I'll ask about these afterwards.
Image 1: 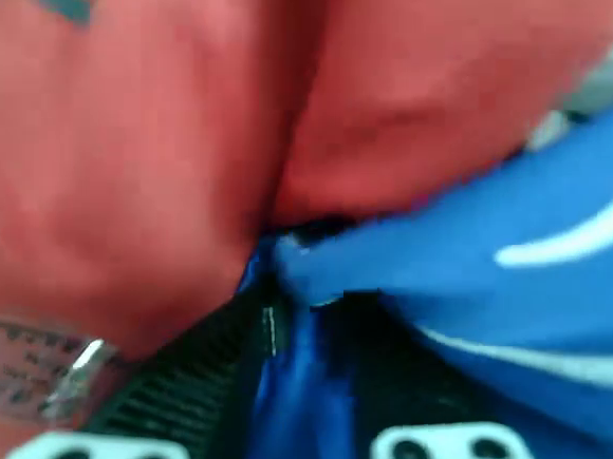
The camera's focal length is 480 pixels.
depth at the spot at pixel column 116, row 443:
7.5 centimetres.
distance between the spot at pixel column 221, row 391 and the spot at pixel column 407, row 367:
3.6 centimetres.
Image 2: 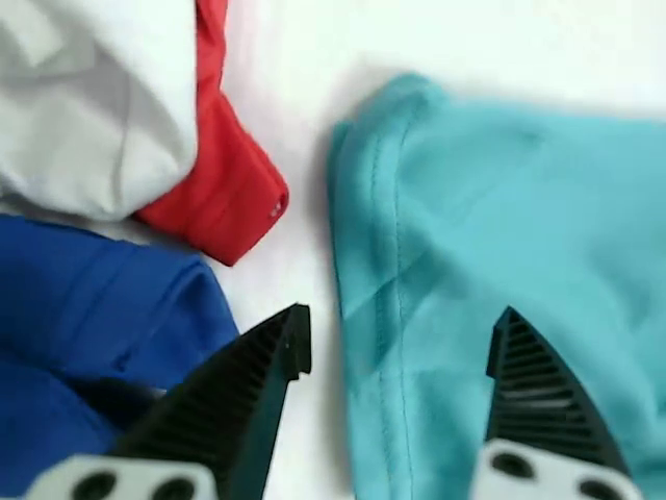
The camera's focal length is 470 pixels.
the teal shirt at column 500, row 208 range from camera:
14.9 centimetres.
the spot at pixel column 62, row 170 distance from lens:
11.3 centimetres.
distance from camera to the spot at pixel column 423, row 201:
14.2 centimetres.
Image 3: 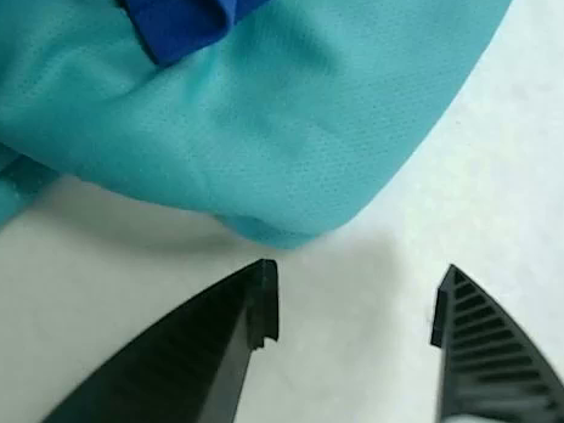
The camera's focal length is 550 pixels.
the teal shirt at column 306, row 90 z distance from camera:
12.2 centimetres.
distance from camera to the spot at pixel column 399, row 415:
13.3 centimetres.
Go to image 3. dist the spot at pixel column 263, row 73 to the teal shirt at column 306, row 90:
1.1 centimetres.
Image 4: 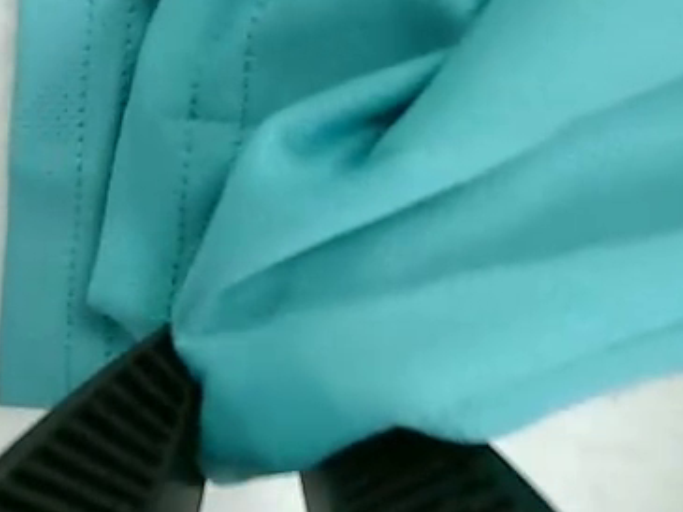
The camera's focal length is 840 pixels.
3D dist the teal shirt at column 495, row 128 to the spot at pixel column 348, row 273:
2.7 centimetres.
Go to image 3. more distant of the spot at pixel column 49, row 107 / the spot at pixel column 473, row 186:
The spot at pixel column 473, row 186.
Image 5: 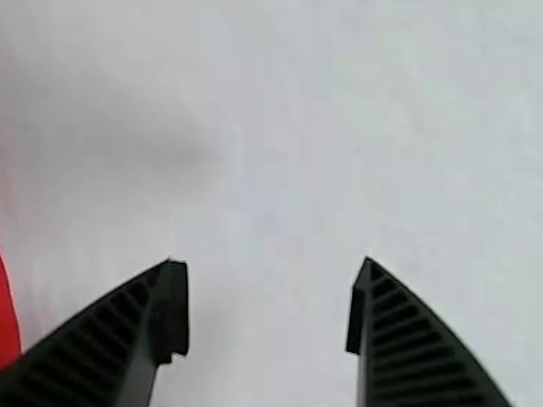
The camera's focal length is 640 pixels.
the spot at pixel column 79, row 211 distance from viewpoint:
16.7 centimetres.
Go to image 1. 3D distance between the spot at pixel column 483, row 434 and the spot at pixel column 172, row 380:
5.6 centimetres.
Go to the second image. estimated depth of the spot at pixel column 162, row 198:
12.6 centimetres.
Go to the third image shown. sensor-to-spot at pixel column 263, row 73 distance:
12.5 centimetres.
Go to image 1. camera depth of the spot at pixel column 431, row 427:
7.9 centimetres.
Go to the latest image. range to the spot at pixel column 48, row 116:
16.1 centimetres.
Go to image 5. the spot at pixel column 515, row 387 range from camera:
18.4 centimetres.
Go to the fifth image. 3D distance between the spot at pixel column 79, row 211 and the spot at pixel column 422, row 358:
10.1 centimetres.
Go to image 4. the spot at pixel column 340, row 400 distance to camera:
10.3 centimetres.
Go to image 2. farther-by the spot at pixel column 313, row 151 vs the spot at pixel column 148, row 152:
3.5 centimetres.
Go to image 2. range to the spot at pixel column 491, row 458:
7.5 centimetres.
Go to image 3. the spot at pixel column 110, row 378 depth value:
9.4 centimetres.
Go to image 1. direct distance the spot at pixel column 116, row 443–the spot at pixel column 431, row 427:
5.0 centimetres.
